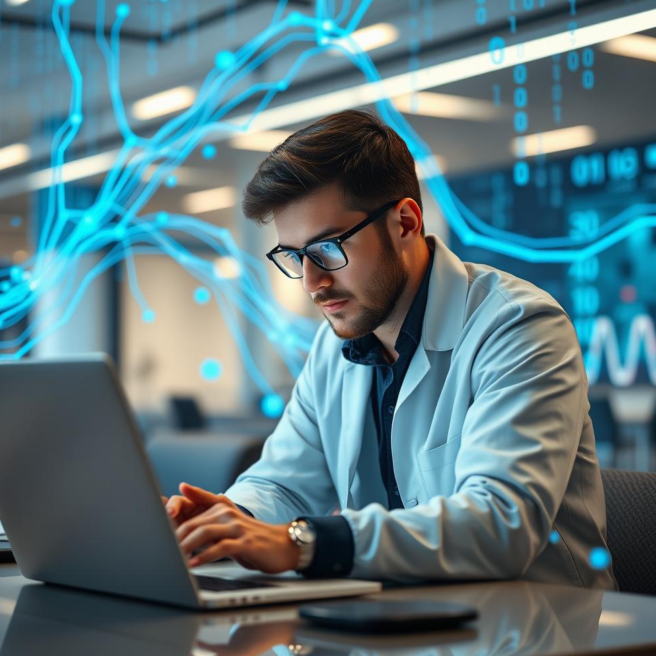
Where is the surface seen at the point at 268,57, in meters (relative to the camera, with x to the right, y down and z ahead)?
(-0.22, -1.00, 3.68)

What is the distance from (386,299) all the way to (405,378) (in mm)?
138

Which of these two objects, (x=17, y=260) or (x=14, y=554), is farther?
(x=17, y=260)

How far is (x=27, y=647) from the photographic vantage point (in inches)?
34.4

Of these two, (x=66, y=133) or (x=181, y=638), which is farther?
(x=66, y=133)

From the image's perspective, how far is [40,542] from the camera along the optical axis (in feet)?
3.82

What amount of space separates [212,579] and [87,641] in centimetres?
25

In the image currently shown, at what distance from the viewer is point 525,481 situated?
1207 mm

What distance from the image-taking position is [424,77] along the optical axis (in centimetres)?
317

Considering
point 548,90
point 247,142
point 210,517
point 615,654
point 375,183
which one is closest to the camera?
point 615,654

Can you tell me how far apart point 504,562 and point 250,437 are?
1.15 meters

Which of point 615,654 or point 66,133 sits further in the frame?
point 66,133

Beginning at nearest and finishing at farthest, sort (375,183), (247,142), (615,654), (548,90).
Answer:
(615,654) → (375,183) → (548,90) → (247,142)

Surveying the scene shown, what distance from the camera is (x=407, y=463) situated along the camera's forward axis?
1.57 m

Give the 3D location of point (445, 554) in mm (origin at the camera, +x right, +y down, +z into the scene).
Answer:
(133, 257, 1129)

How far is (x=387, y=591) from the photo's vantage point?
1.07 meters

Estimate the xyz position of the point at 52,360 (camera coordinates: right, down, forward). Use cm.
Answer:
(-27, 3, 97)

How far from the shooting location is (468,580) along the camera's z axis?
1161mm

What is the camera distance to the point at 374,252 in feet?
5.20

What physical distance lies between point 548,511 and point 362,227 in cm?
56

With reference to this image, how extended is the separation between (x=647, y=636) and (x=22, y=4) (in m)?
3.89

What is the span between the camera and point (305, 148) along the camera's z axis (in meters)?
1.56

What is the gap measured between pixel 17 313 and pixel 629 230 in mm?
2577
